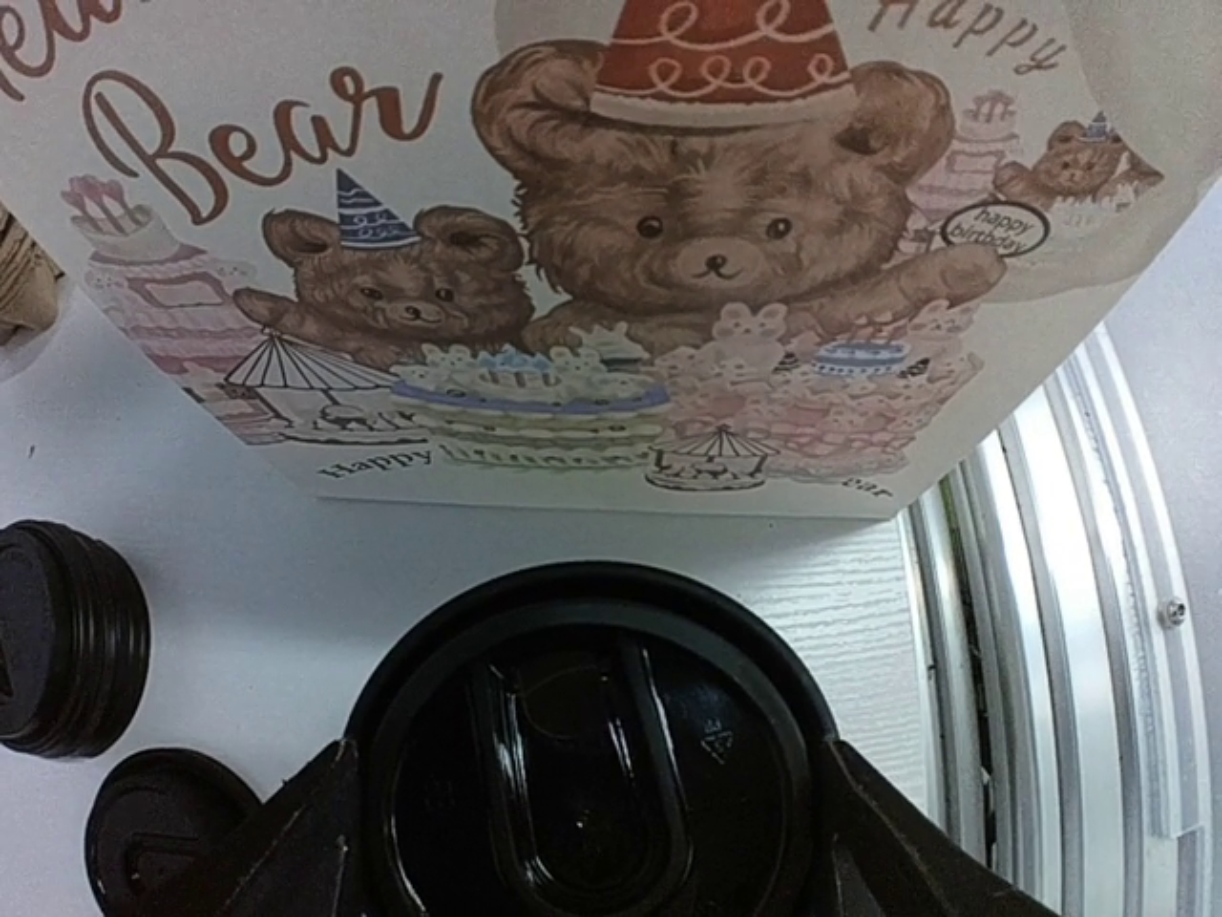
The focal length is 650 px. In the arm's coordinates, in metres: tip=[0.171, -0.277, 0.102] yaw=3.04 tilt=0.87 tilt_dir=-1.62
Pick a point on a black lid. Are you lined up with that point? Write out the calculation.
Black lid: at (73, 612)
Going straight down, the gripper lands at: (591, 783)
Gap right in the picture ~ -0.182 m
Gap up in the picture ~ 0.028 m
Picture right, in the arm's axes = (cos(yaw), sin(yaw)) = (cos(3.04), sin(3.04)) = (-0.995, 0.101)
Picture up, in the arm's axes = (-sin(yaw), cos(yaw)) = (-0.101, -0.995)
Move = gap right * picture right + gap up * picture up = -0.182 * (-0.995, 0.101) + 0.028 * (-0.101, -0.995) = (0.178, -0.046) m
Target = tip + move = (0.171, -0.277) + (0.178, -0.046) = (0.349, -0.323) m
Distance to move = sqrt(0.178**2 + (-0.046)**2) = 0.184 m
Lined up (within 0.02 m)? 0.184 >= 0.02, so no
